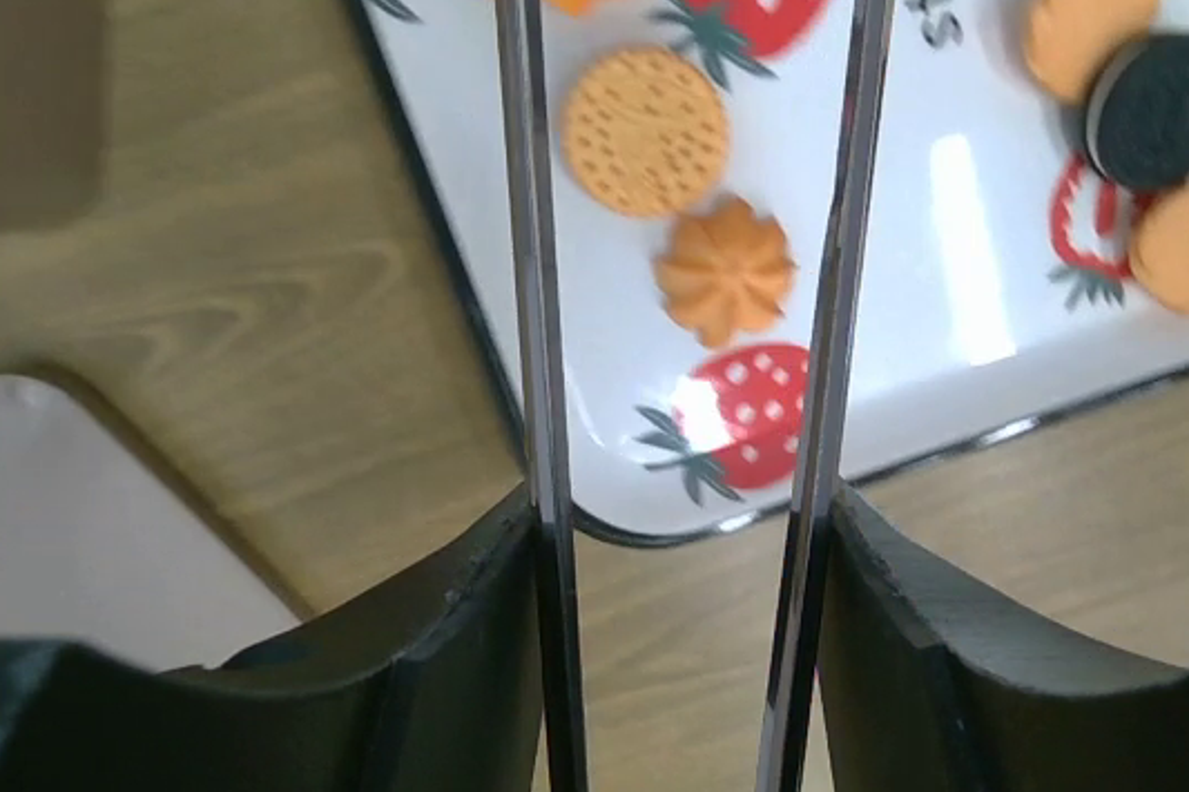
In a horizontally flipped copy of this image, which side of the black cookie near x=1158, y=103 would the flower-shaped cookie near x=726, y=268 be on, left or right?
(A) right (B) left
A
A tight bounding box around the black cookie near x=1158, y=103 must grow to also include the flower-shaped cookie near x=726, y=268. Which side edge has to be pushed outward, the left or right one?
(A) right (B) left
B
